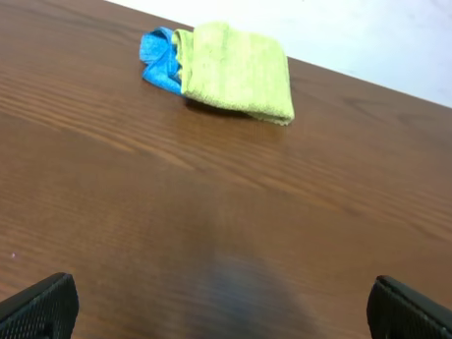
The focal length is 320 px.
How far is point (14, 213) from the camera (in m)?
0.247
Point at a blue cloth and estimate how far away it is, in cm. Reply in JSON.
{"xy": [156, 53], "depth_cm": 42.4}
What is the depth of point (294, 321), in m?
0.239
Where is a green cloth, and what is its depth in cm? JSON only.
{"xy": [231, 59], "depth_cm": 39.0}
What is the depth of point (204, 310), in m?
0.231
